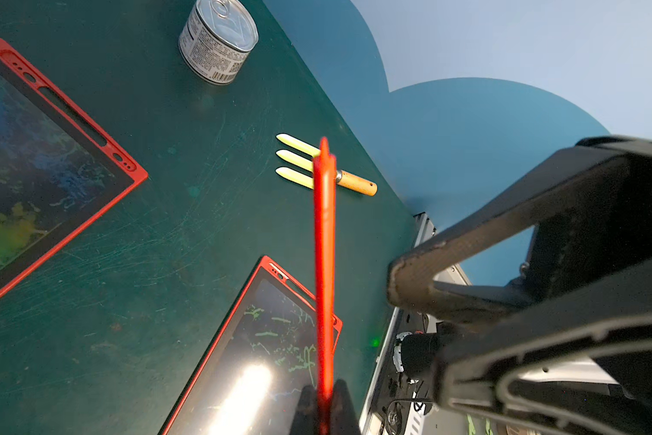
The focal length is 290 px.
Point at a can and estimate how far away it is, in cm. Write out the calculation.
Location: (219, 36)
Edge pixels: (194, 70), (237, 0)
Apparent span = √((237 - 194)² + (70 - 0)²) = 82 px
Physical span ≈ 9.2 cm
Distance from the camera = focal length · physical span / apparent span = 290 · 9.2 / 82 = 32.5 cm
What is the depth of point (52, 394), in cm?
19.9
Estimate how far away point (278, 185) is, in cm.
38.6
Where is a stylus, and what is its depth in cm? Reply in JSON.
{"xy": [325, 299], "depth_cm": 6.6}
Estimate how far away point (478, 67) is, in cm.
45.4
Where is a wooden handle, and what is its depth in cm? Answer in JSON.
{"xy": [354, 182], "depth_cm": 47.5}
